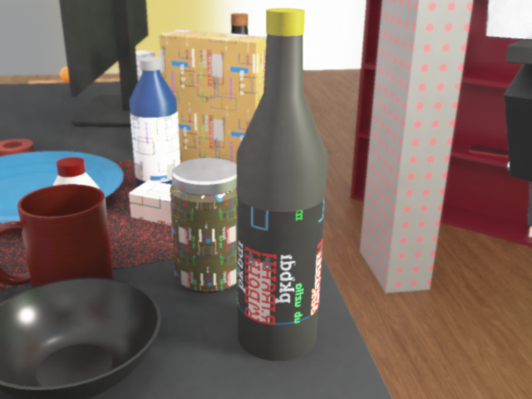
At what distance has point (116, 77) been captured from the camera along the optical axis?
4945mm

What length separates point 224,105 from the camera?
905mm

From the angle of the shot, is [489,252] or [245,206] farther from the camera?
[489,252]

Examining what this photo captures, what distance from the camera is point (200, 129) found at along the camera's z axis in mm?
937

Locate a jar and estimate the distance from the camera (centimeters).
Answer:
(204,224), 59.4 centimeters

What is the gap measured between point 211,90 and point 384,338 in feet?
3.799

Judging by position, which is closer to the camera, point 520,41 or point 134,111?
point 520,41

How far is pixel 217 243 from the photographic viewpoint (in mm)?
606

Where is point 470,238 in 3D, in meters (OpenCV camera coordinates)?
(0.828, 0.160, 2.394)

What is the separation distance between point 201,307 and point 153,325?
0.312 ft

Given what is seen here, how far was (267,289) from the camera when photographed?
0.505 meters

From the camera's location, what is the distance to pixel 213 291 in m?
0.629

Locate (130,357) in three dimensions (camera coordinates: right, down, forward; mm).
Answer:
(-120, 139, 523)

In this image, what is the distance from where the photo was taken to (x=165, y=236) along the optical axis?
75.0 centimetres

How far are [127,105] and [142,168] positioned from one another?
0.407m

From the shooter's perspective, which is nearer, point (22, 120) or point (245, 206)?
point (245, 206)

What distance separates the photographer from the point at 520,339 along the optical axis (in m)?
1.800

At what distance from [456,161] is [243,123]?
1.870 metres
